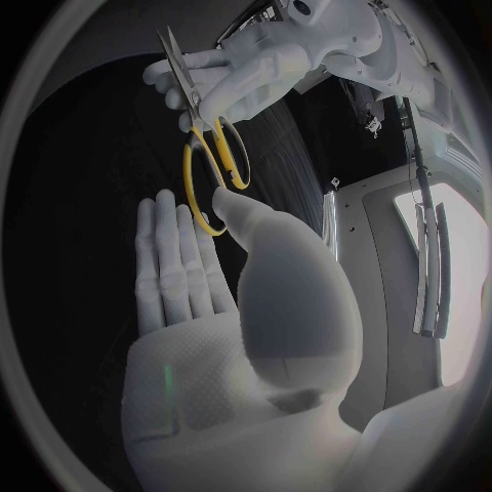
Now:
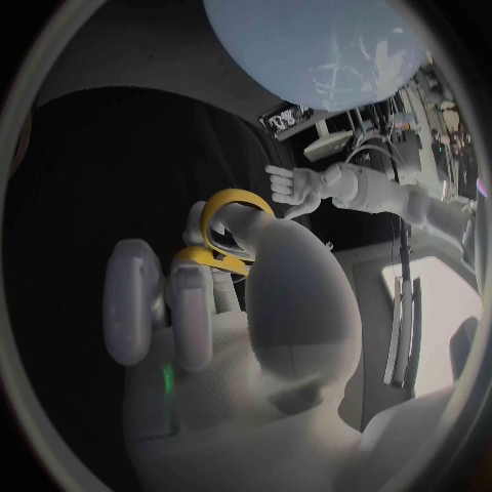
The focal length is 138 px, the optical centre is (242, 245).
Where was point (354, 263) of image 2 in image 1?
[363, 195]
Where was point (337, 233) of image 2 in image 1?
[341, 165]
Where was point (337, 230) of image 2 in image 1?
[341, 162]
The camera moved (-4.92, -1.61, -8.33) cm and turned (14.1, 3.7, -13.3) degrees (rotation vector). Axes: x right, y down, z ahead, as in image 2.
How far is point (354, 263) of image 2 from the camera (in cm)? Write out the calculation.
Same point in image 1: (363, 195)
Lens distortion: too large to triangulate
Depth by eye ≈ 204.1 cm
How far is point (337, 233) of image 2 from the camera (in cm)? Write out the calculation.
Same point in image 1: (341, 165)
Lens distortion: too large to triangulate
Depth by eye ≈ 246.2 cm
